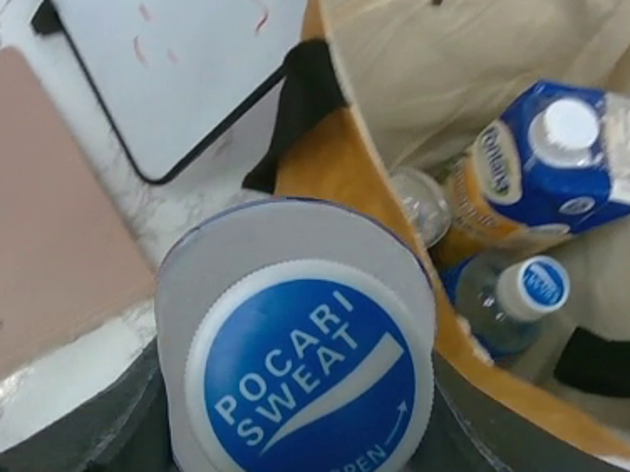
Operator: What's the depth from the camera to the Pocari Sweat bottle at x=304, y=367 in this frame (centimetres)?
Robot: About 8.8 cm from the camera.
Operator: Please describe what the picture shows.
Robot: The picture shows a container with a blue and white Pocari Sweat lid in the foreground, beside an open tan bag holding a blue and orange carton and clear bottles, with a whiteboard and a pinkish-brown flat item on a marbled surface.
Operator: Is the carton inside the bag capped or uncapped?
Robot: The carton is capped with a white lid.
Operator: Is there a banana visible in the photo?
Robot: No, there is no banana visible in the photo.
